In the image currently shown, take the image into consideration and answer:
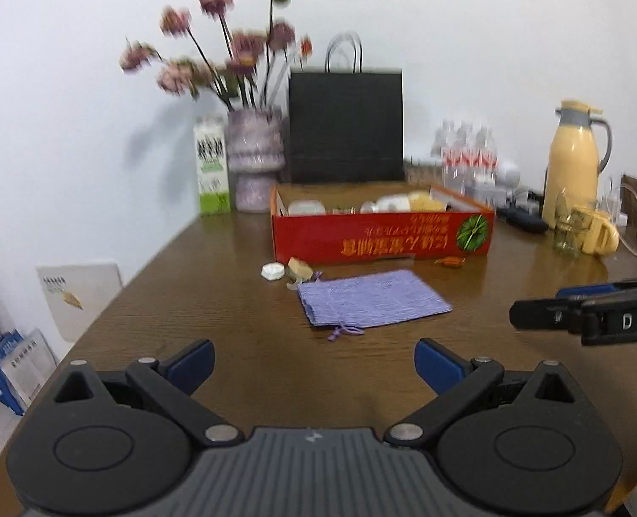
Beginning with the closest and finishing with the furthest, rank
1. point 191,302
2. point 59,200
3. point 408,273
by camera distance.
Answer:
point 191,302, point 408,273, point 59,200

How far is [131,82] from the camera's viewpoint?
65.5 centimetres

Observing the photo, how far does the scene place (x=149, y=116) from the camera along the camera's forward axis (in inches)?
27.55

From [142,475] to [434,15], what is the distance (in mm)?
969

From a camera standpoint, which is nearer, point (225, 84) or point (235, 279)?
point (235, 279)

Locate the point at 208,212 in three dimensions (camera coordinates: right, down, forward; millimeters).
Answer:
(-258, -110, 707)

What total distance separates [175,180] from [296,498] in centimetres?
86.2

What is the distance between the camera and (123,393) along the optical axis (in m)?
0.076

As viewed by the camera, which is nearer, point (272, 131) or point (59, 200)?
point (272, 131)

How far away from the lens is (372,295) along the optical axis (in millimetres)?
324

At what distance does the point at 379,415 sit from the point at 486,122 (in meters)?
0.853

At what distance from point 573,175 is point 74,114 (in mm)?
1332

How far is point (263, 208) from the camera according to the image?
704 mm

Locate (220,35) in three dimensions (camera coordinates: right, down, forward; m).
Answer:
(-0.247, -0.572, 0.629)

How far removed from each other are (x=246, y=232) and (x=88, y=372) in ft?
1.632

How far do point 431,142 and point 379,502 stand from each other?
853 mm

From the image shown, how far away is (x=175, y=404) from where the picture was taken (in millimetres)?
68

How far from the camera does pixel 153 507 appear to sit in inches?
1.32

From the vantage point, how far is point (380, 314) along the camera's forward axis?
293 mm

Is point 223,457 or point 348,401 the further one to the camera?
point 348,401

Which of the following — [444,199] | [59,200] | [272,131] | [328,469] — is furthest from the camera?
[59,200]

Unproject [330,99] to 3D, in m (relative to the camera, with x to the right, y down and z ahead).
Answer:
(0.027, -0.344, 0.621)

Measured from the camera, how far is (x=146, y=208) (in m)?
0.794
